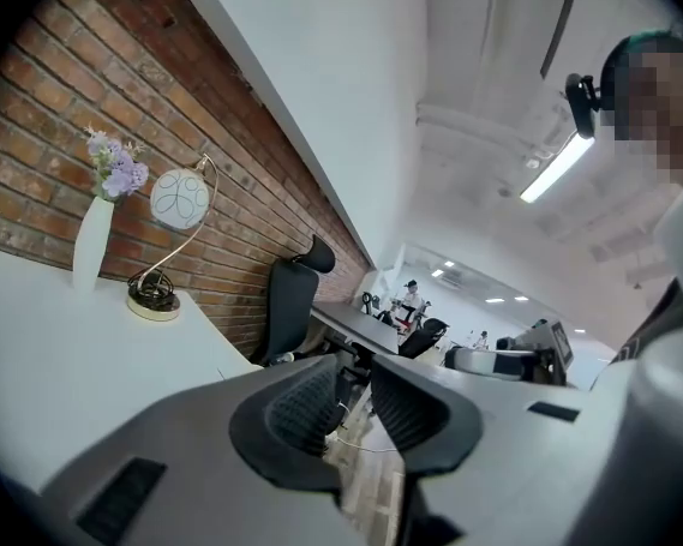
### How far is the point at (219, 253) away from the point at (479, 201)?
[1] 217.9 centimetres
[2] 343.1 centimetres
[2]

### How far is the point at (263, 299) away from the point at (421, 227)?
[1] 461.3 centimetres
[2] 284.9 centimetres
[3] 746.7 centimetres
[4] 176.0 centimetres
[2]

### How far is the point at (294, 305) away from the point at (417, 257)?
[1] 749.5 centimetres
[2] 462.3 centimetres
[2]

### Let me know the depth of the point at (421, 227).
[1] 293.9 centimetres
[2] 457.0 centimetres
[1]

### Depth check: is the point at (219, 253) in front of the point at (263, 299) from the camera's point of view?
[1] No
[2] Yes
[2]

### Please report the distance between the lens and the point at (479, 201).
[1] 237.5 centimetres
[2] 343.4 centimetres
[1]

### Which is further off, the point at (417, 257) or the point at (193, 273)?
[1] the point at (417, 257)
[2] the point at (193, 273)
[1]

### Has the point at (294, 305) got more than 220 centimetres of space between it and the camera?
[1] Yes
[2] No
[2]

